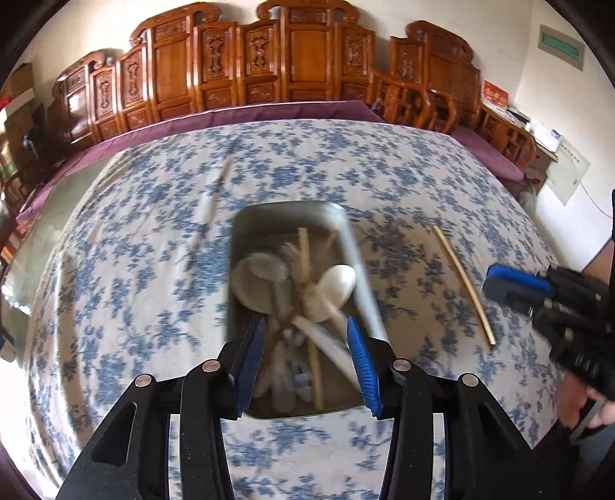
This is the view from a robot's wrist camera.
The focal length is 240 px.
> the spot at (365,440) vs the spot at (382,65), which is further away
the spot at (382,65)
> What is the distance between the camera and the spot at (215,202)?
33.4 centimetres
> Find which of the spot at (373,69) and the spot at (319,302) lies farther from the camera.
the spot at (373,69)
